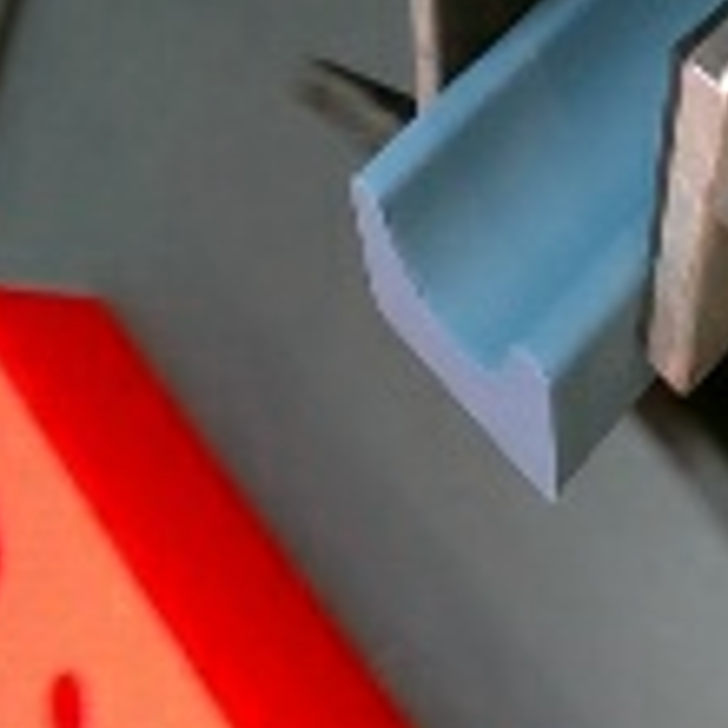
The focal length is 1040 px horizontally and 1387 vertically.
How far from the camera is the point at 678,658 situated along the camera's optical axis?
0.705ft

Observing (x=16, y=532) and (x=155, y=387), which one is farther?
(x=155, y=387)

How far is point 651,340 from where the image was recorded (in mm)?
139

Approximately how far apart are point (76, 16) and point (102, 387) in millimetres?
110

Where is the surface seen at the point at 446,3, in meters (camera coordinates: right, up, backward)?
(0.012, 0.039, -0.150)

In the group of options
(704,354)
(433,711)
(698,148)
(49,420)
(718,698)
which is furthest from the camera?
(49,420)

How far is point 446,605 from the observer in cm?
25.7

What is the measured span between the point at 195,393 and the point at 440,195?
187 mm

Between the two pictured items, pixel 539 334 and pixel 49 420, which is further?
pixel 49 420

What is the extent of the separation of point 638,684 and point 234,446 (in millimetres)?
136

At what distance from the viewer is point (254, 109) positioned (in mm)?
308

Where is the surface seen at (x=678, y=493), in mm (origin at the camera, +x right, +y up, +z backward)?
(68, -21, -217)

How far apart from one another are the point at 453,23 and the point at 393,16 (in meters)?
0.125

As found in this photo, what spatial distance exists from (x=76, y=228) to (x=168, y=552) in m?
0.125

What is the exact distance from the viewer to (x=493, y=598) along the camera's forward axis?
9.75 inches

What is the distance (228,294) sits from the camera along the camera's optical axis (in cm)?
31.3

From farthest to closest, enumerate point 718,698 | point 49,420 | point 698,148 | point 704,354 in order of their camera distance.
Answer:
point 49,420 → point 718,698 → point 704,354 → point 698,148

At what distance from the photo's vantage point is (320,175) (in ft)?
0.950

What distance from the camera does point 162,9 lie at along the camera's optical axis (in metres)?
0.337

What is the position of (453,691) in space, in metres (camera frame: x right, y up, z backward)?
(0.022, -0.061, -0.255)

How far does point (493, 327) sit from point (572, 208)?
0.019 meters

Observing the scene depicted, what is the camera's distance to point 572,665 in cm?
23.2

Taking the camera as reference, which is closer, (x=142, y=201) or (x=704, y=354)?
(x=704, y=354)
